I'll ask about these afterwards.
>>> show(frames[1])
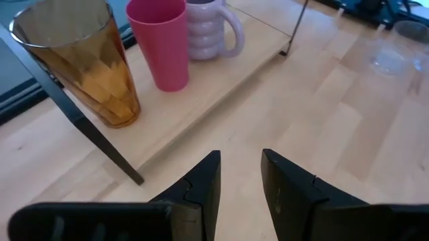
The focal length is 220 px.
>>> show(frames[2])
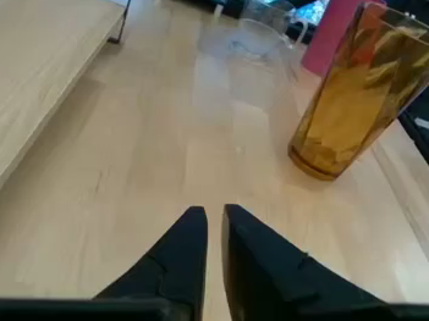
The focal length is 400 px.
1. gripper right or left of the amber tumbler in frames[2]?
left
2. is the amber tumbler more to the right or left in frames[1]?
left
